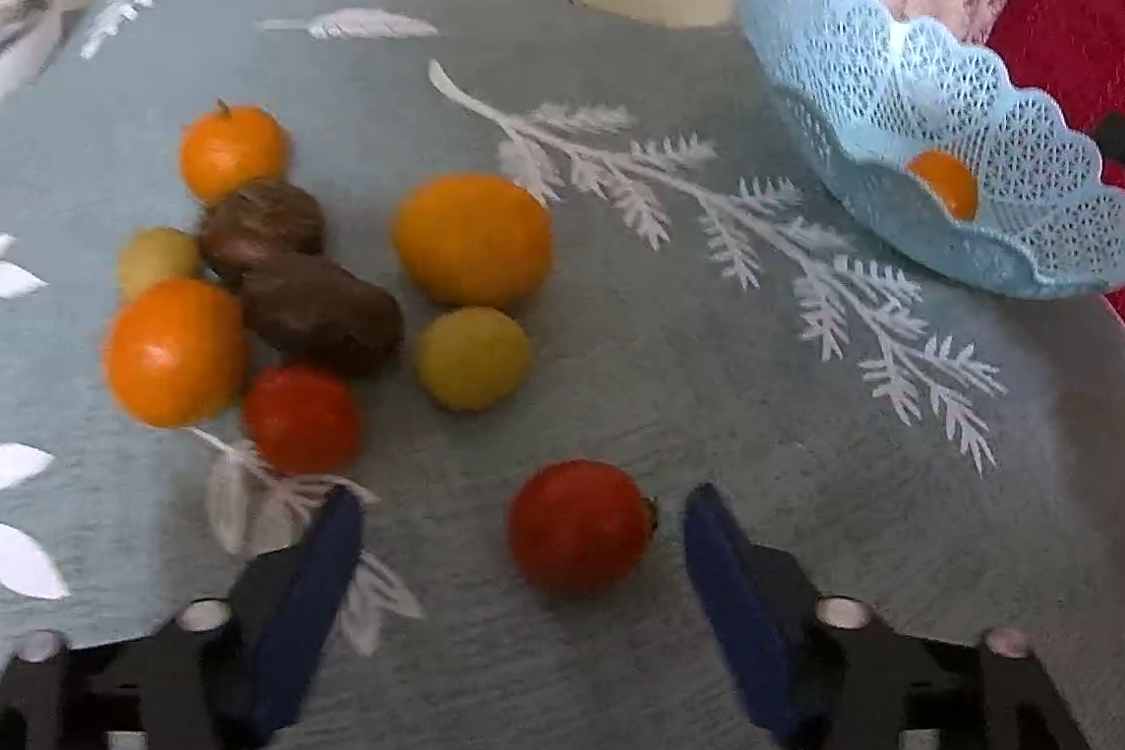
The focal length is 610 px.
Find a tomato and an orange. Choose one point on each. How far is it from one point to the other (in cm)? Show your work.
Tomato: pixel (581, 522), depth ≈ 11.4 cm
Orange: pixel (177, 344), depth ≈ 12.4 cm
Offset in the image plane ≈ 9.7 cm
Depth offset = 12.4 - 11.4 = 1.0 cm
Total distance = √(offset in the image plane² + depth offset²) = √(9.7² + 1.0²) = 9.8 cm
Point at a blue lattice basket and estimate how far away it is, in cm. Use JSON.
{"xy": [865, 91], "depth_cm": 27.0}
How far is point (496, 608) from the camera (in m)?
0.12
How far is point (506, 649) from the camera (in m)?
0.12
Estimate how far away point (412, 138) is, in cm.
22.4
